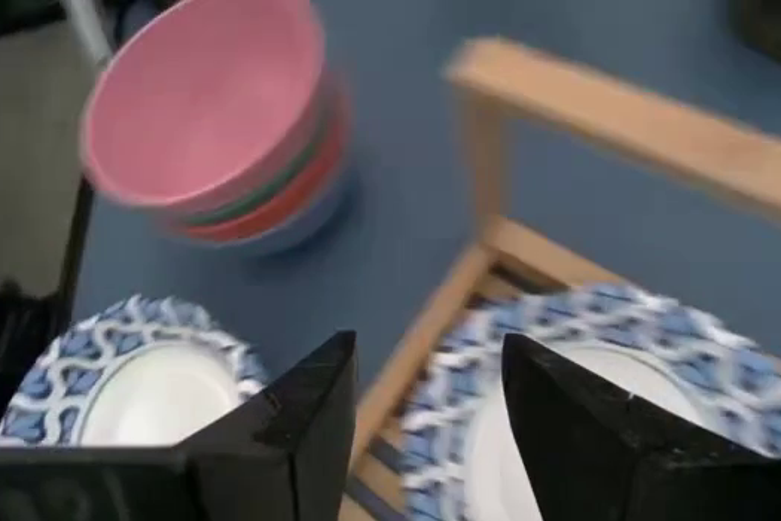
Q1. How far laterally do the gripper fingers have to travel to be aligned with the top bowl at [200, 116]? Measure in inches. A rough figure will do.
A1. 5 inches to the left.

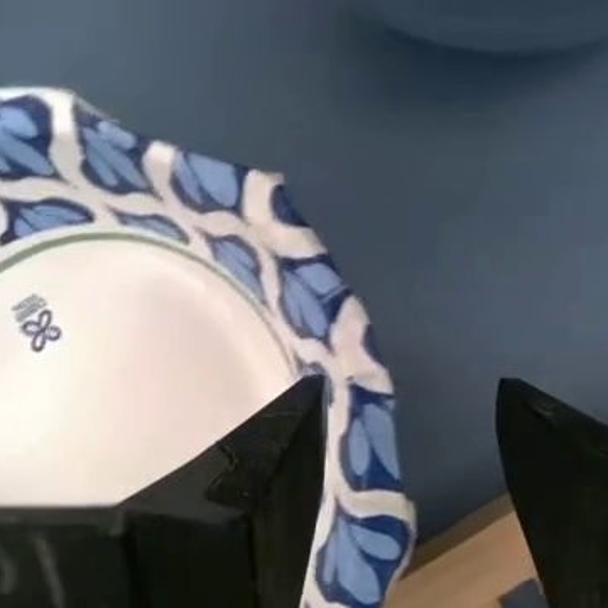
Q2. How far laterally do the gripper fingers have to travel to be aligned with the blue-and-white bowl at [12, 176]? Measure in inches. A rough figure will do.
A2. 4 inches to the left.

